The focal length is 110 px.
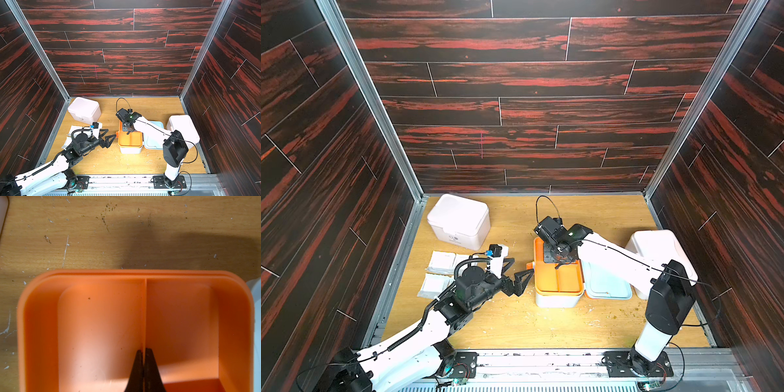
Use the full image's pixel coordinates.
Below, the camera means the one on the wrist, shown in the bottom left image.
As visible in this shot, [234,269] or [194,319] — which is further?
[234,269]

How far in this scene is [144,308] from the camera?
0.307 ft

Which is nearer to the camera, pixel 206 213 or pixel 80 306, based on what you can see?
pixel 80 306

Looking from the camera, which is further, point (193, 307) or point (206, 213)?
point (206, 213)

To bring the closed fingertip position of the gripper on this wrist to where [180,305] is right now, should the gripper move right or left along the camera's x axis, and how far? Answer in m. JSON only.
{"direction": "right", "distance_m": 0.037}

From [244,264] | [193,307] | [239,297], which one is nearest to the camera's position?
[239,297]

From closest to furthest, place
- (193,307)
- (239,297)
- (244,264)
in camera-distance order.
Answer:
(239,297), (193,307), (244,264)

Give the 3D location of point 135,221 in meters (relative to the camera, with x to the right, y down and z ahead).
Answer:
(0.011, -0.134, 0.215)

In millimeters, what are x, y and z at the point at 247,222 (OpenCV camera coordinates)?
(228, -129, 188)

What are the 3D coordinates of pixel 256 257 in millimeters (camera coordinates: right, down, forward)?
(246, -66, 189)

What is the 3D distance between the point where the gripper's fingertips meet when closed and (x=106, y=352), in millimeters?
33

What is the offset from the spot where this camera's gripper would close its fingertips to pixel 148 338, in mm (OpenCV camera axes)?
(7, -11, 7)

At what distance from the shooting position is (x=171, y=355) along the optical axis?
10.2 centimetres

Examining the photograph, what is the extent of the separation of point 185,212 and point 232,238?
0.103 meters

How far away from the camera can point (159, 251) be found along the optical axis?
0.692 ft

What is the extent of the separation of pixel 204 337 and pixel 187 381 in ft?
0.143

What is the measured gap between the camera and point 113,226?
0.220m

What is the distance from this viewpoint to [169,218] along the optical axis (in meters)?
0.206

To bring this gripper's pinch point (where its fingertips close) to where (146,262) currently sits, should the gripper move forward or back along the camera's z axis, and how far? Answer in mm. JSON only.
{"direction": "forward", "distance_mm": 120}

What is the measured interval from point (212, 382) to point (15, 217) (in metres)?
0.405

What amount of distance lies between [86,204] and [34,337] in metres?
0.240

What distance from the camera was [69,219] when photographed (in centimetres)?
23.0

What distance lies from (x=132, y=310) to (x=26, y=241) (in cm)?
27.4

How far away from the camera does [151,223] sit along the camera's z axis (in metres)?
0.211

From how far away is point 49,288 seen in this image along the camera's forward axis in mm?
87

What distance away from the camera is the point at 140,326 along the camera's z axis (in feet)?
0.335

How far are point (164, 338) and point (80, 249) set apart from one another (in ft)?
0.720
